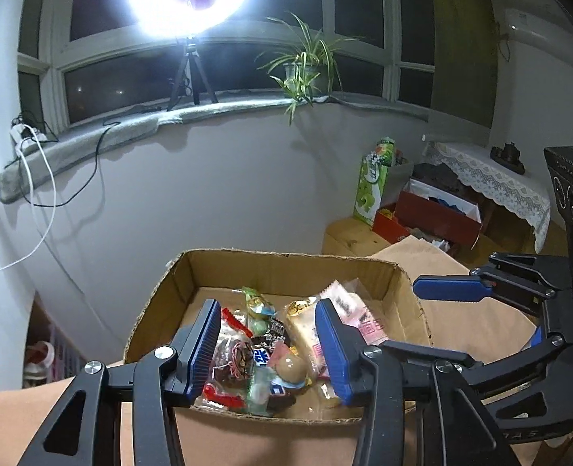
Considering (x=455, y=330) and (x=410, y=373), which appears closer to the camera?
(x=410, y=373)

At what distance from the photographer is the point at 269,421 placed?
12.7 cm

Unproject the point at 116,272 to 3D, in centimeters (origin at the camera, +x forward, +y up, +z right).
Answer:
(53.0, -10.1, -44.0)

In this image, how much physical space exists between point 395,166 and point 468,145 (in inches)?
29.96

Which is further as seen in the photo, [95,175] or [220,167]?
[220,167]

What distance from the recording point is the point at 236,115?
1.742ft

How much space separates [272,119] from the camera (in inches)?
23.12

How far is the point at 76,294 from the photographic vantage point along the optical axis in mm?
477

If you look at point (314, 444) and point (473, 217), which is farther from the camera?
point (473, 217)

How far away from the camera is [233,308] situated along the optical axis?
0.275 meters

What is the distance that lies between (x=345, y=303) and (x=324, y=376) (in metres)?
0.079

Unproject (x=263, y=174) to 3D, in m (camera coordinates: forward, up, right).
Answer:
(0.652, 0.156, -0.062)

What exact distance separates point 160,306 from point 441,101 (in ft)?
4.166

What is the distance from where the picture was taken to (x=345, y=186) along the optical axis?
2.834 feet

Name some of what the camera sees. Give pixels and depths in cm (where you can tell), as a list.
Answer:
- spider plant (305,65): 52.6 cm
- window (208,73)

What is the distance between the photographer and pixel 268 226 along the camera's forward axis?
2.455 ft

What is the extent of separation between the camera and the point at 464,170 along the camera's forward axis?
36.68 inches

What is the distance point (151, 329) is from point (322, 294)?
172mm
